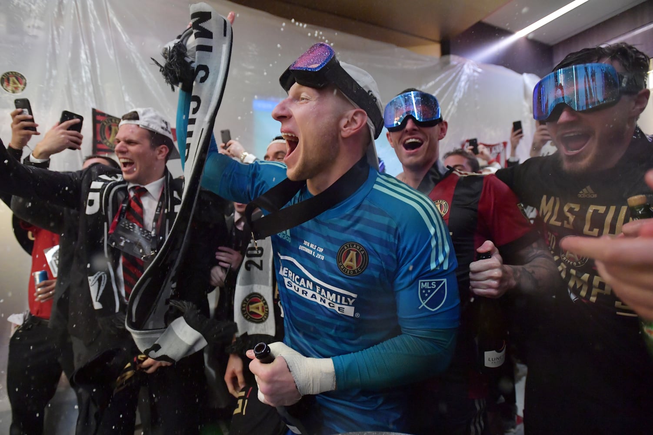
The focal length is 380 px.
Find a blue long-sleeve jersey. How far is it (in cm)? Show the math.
Position in the image: (361, 289)
Opposite edges: (283, 164), (404, 428)
Apparent size = sqrt((404 - 283)^2 + (428 - 164)^2) = 290 px
Actual size ≈ 60.7 cm
Distance = focal length * actual size / apparent size = 380 * 60.7 / 290 = 79.5 cm
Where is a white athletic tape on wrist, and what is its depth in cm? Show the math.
Position in the image: (307, 369)
Opposite edges: (270, 345), (335, 389)
Apparent size = sqrt((335 - 270)^2 + (389 - 345)^2) = 78 px
Actual size ≈ 15.2 cm
Distance = focal length * actual size / apparent size = 380 * 15.2 / 78 = 74.1 cm
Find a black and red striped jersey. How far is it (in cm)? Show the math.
Position in the image: (477, 216)
Opposite edges: (436, 164), (508, 255)
Apparent size = sqrt((508 - 436)^2 + (255 - 164)^2) = 116 px
Actual size ≈ 29.0 cm
Distance = focal length * actual size / apparent size = 380 * 29.0 / 116 = 95.0 cm
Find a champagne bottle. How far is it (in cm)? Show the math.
Position in the image: (489, 330)
Opposite edges: (482, 252), (491, 372)
Apparent size = sqrt((491 - 482)^2 + (372 - 252)^2) = 120 px
Actual size ≈ 27.9 cm
Distance = focal length * actual size / apparent size = 380 * 27.9 / 120 = 88.3 cm
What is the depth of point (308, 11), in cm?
101.5
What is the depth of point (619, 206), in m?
0.686
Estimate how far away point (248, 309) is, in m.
1.101
